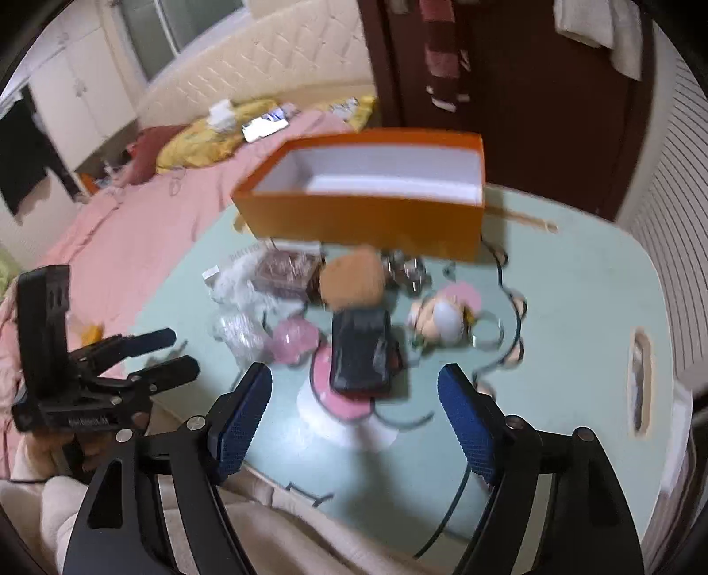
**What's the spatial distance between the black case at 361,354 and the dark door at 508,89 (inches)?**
30.3

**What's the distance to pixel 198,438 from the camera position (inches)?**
2.4

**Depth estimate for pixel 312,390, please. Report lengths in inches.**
5.7

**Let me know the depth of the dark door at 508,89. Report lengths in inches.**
18.4

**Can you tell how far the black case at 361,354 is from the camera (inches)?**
4.9

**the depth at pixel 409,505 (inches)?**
4.2

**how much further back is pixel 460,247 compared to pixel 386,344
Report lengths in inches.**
1.3

